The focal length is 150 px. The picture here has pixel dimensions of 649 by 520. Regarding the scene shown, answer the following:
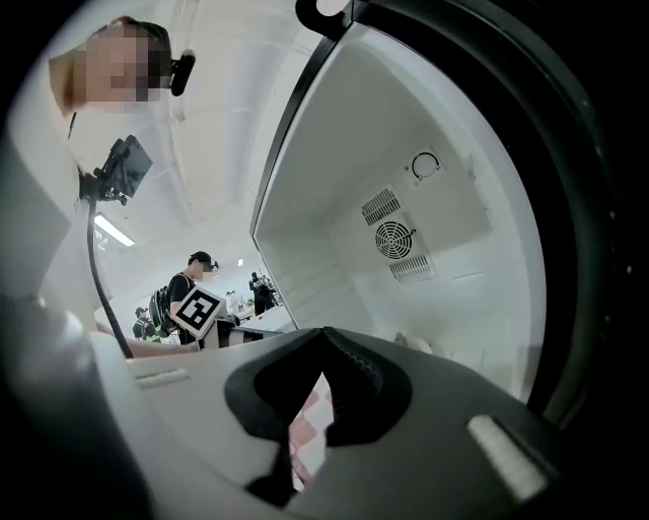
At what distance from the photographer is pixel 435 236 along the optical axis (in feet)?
0.813

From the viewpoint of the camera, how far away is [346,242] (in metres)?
0.430

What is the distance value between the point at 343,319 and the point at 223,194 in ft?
13.664

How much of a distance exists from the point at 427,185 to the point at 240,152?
352.8 centimetres

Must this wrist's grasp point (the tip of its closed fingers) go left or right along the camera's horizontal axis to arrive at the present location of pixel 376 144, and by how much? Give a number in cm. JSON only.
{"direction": "right", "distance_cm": 8.0}

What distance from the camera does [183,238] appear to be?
10.521ft

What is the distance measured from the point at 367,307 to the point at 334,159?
1.369 feet

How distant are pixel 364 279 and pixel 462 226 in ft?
0.921

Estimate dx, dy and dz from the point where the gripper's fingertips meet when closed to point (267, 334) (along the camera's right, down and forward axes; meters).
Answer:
(-0.077, 0.059, 0.094)

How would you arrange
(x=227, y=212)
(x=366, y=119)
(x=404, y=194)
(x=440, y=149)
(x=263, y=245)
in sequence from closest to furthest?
(x=366, y=119), (x=440, y=149), (x=404, y=194), (x=263, y=245), (x=227, y=212)

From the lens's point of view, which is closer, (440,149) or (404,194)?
(440,149)

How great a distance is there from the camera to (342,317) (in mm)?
417

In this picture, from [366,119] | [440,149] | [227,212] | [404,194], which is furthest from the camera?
[227,212]

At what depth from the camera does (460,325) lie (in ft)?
0.817

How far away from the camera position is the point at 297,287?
0.374 m

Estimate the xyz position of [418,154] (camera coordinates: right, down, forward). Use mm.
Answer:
(162, -178, 213)

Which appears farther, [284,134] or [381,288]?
[381,288]

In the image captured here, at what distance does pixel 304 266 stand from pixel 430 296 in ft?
1.015

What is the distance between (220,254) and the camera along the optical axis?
363.4cm

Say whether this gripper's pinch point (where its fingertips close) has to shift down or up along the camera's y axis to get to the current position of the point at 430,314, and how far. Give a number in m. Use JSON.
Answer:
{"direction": "down", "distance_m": 0.080}

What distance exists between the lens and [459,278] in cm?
23.4

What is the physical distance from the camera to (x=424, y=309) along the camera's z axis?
31.4 cm

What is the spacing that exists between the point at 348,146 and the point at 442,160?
16.3cm

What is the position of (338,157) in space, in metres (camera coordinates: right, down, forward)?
(0.018, -0.133, 0.185)

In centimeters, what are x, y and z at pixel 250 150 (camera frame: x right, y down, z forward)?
(-149.7, -215.3, 256.5)

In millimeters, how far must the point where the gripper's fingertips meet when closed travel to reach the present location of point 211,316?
166
